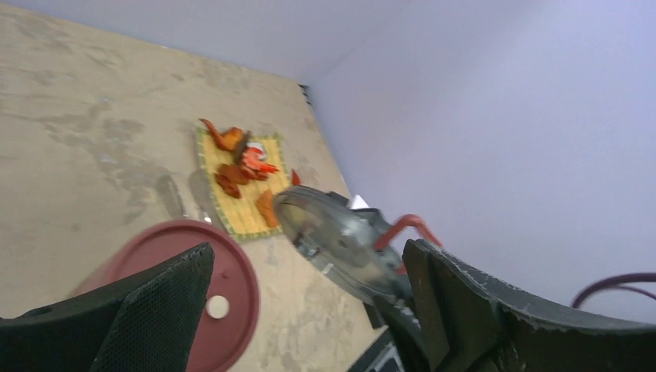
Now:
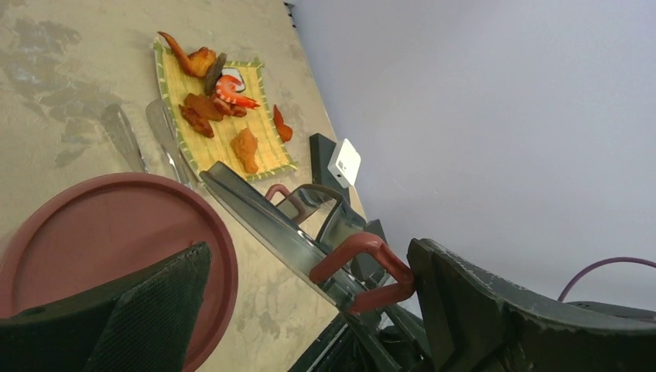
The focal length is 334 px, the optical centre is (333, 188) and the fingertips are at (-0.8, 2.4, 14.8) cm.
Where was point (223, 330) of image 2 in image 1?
[240, 355]
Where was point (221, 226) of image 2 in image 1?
[250, 269]
